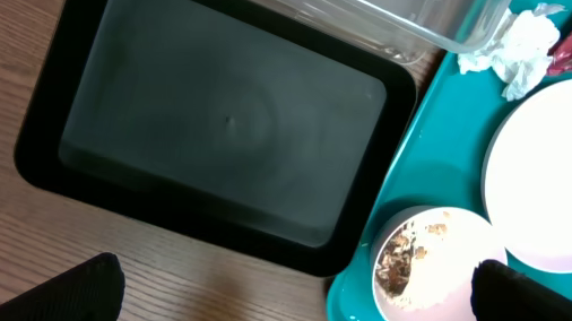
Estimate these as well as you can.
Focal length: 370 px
To avoid the round white plate at pixel (571, 189), the gripper should sidestep left.
to get centred horizontally in the frame, the tissue at pixel (513, 53) needs to go left.
In this shot, the vertical image direction of the round white plate at pixel (571, 189) with respect to the tissue at pixel (513, 53) is down.
